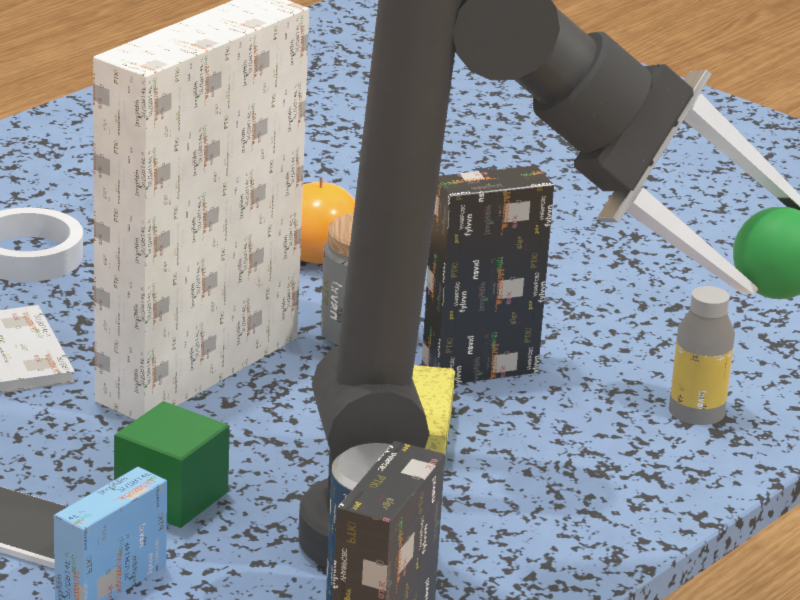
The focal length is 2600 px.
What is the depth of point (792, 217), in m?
1.845
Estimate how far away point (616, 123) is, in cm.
176.8
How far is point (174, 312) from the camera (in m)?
2.042
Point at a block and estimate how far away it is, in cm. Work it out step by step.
Pixel: (177, 457)
Endpoints: (133, 421), (223, 494)
Size in pixels = sqrt((223 - 133)^2 + (494 - 421)^2) = 116 px
Physical size: about 8.9 cm
Depth = focal length * physical size / size in pixels = 2600 * 8.9 / 116 = 199.5 cm
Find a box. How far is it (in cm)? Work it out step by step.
Pixel: (197, 201)
Endpoints: (201, 14), (201, 391)
Size in pixels = 391 - 14 = 377 px
Physical size: about 30.7 cm
Depth = focal length * physical size / size in pixels = 2600 * 30.7 / 377 = 211.7 cm
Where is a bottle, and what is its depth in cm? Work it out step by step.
Pixel: (703, 359)
Endpoints: (694, 423), (712, 286)
Size in pixels = sqrt((712 - 694)^2 + (423 - 286)^2) = 138 px
Physical size: about 11.3 cm
Depth = focal length * physical size / size in pixels = 2600 * 11.3 / 138 = 212.9 cm
